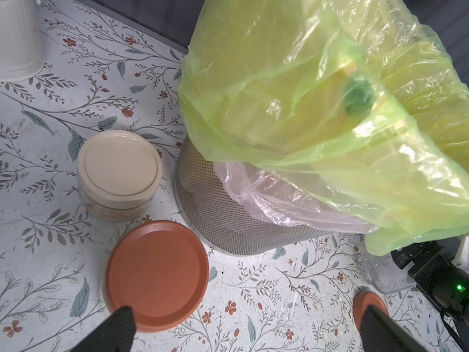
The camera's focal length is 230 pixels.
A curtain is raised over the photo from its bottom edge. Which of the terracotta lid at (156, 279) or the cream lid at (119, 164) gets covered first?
the terracotta lid

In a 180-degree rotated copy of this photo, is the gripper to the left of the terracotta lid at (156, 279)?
yes

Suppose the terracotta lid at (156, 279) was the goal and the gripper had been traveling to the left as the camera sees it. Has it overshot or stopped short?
stopped short

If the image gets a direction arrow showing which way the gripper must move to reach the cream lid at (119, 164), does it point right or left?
left

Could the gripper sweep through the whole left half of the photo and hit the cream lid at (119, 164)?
yes

